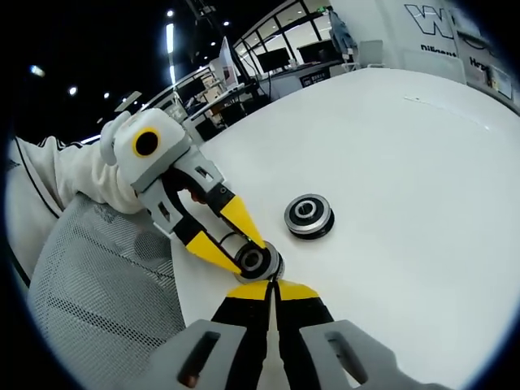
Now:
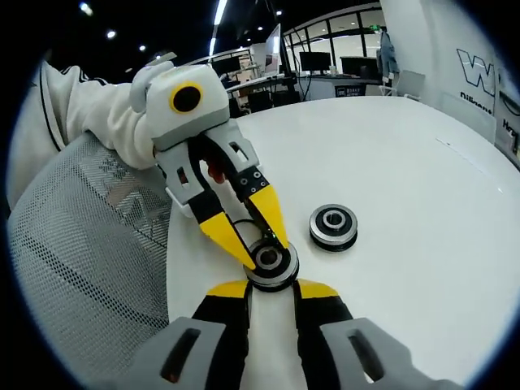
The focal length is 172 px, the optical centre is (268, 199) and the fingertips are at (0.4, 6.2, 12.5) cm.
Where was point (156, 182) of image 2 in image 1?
[151, 221]
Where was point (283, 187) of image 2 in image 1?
[258, 192]
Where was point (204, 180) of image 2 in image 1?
[182, 208]
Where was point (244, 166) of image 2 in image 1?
[211, 186]
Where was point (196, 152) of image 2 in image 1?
[170, 185]
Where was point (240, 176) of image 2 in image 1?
[209, 196]
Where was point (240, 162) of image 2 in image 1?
[208, 183]
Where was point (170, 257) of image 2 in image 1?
[178, 282]
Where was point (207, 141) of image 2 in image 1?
[177, 172]
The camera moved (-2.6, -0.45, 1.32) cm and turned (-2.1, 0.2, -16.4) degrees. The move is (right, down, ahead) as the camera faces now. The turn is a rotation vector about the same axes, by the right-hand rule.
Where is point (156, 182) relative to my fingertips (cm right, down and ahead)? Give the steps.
In image 1: (151, 221)
Lens distortion: too large to triangulate
Estimated depth ≈ 23.8 cm
Right of the camera ≈ -18.2 cm
Down from the camera ≈ -2.8 cm
Offset = (right, down, depth) − fingertips = (-18.2, -2.8, 23.8) − (0.4, 6.2, 12.5) = (-18.6, -9.0, 11.3) cm
Between the fingers? no
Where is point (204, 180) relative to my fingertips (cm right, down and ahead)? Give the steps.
In image 1: (182, 208)
Lens distortion: too large to triangulate
Estimated depth ≈ 13.6 cm
Right of the camera ≈ -5.3 cm
Down from the camera ≈ -1.6 cm
Offset = (right, down, depth) − fingertips = (-5.3, -1.6, 13.6) − (0.4, 6.2, 12.5) = (-5.7, -7.8, 1.1) cm
Between the fingers? no
